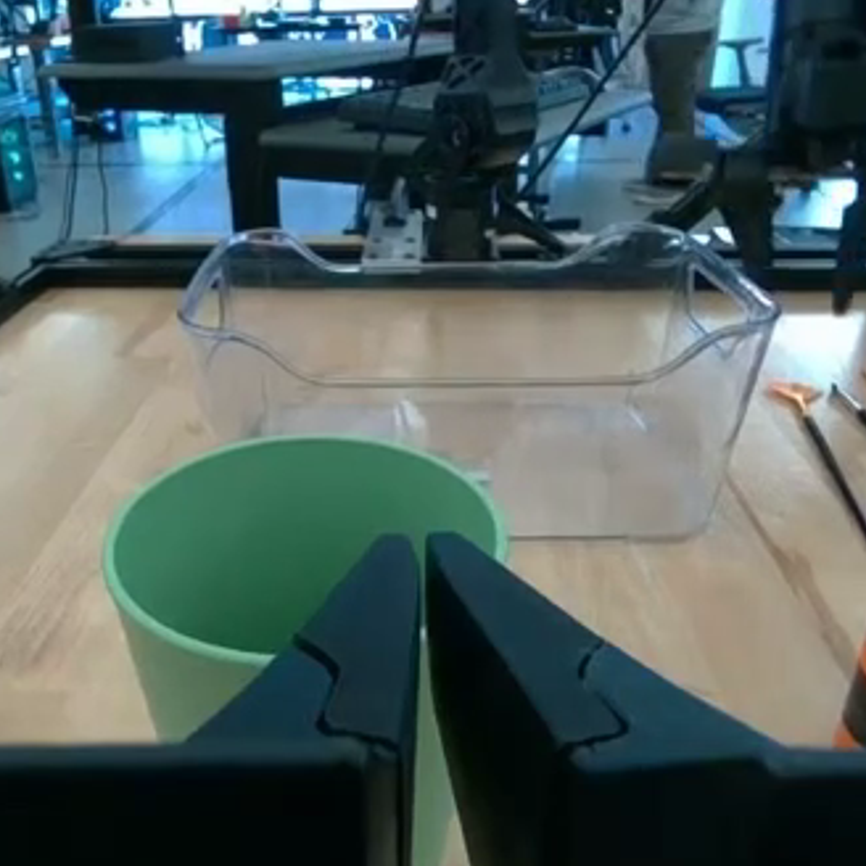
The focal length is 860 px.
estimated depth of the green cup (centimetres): 19
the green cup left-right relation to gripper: left
